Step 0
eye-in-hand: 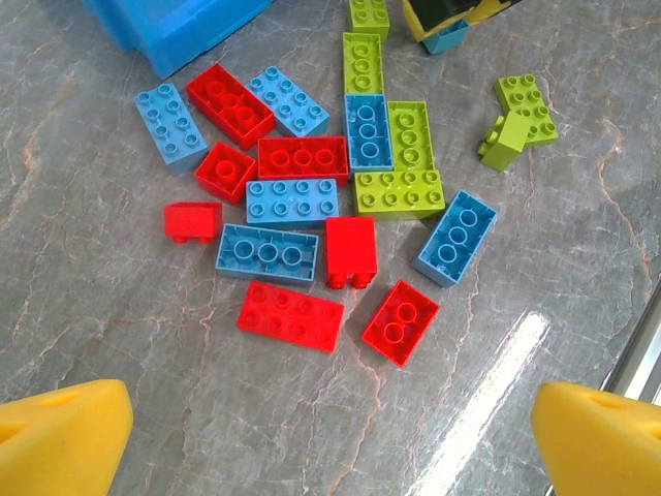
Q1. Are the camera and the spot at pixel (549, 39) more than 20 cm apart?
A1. Yep

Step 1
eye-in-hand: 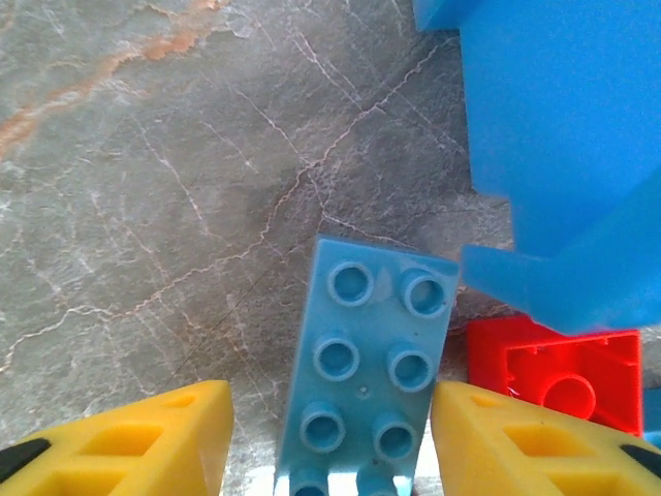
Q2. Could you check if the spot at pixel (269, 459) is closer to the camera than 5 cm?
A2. Nope

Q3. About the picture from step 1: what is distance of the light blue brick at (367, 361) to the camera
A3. 8.9 cm

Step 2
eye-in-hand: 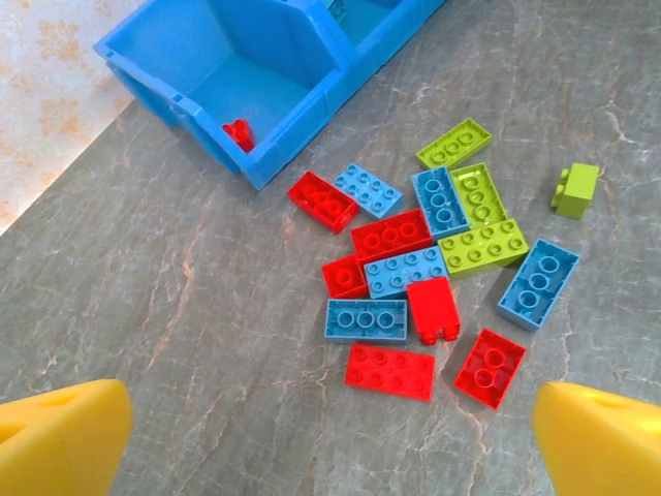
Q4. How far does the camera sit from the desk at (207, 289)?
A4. 39.8 cm

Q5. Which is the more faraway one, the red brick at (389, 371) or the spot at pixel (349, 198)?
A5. The spot at pixel (349, 198)

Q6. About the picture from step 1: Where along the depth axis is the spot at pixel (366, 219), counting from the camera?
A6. 10.5 cm

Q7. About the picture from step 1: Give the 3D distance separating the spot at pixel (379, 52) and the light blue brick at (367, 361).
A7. 7.5 cm

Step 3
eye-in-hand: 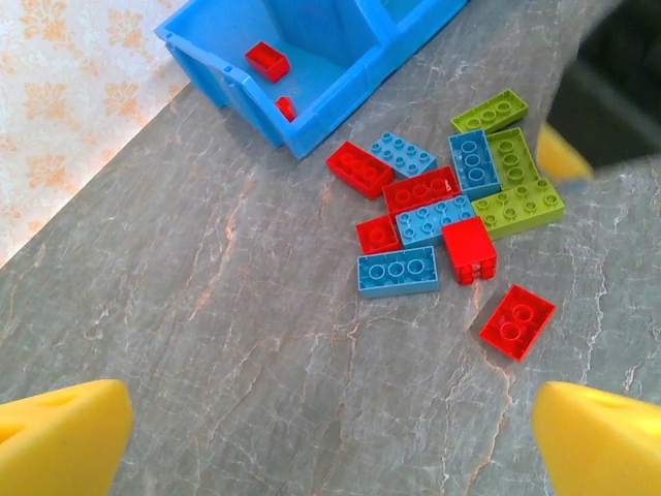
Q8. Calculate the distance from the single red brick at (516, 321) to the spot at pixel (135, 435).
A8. 33.6 cm

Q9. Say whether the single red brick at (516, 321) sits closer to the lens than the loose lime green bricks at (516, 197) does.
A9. Yep

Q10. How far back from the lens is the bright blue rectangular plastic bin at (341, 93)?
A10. 41.5 cm

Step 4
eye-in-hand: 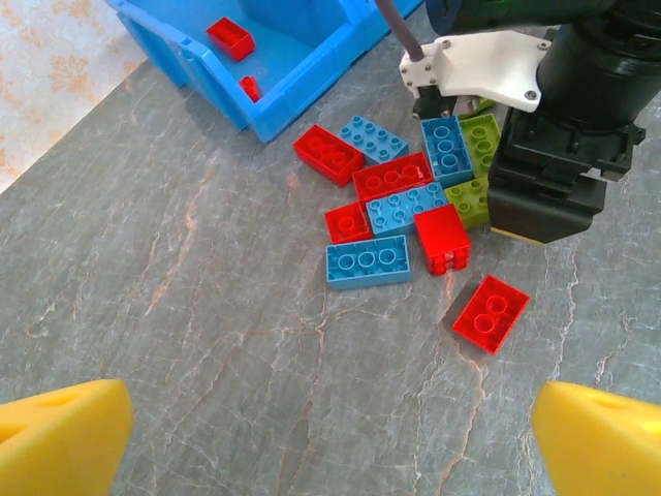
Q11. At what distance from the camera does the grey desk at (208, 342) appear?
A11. 34.4 cm

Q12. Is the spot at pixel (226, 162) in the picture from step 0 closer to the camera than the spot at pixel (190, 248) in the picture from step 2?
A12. Yep

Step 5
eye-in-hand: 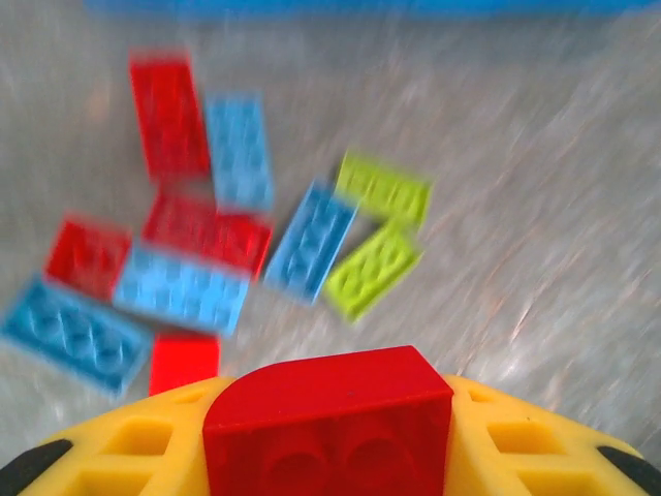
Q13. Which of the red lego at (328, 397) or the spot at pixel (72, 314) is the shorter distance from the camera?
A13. The red lego at (328, 397)

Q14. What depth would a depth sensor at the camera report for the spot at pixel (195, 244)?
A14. 21.7 cm

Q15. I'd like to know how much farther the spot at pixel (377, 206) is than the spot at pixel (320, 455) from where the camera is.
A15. 19.7 cm

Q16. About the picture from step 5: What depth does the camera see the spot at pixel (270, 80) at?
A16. 26.1 cm

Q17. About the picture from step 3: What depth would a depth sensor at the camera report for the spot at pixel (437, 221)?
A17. 34.5 cm

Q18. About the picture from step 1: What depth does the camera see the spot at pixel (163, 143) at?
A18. 10.0 cm

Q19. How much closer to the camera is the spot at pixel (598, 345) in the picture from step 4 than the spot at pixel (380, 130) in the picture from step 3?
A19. 17.1 cm

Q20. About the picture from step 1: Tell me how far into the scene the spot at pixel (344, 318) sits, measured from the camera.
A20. 8.8 cm

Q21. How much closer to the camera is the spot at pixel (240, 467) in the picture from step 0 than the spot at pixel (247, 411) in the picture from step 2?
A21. 8.6 cm

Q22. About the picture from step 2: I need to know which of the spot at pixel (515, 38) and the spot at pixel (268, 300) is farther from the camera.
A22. The spot at pixel (515, 38)

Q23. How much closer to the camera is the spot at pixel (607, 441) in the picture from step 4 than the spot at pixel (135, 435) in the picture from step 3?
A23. 29.2 cm

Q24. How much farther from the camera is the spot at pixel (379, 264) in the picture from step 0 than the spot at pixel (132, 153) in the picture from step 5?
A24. 6.3 cm

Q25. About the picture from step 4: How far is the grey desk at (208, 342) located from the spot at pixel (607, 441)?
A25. 31.4 cm

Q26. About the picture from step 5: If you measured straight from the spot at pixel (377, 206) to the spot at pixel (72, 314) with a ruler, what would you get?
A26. 18.1 cm

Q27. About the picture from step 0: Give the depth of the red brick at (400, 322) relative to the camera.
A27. 26.5 cm

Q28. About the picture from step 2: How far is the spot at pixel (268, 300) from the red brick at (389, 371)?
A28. 13.3 cm

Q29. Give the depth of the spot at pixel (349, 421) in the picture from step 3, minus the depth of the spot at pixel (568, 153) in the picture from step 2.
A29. -5.0 cm

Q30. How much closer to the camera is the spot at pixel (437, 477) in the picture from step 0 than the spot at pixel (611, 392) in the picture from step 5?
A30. 6.3 cm

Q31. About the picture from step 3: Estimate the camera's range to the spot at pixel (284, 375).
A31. 34.4 cm

